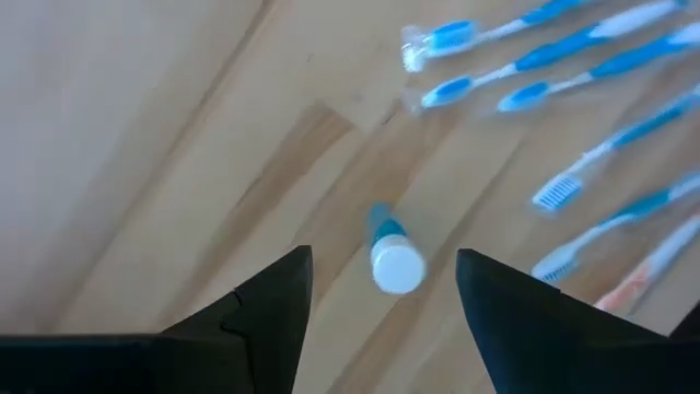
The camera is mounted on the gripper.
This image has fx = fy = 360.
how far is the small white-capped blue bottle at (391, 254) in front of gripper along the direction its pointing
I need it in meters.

0.034 meters

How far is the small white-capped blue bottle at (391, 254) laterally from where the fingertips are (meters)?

0.005 meters to the right

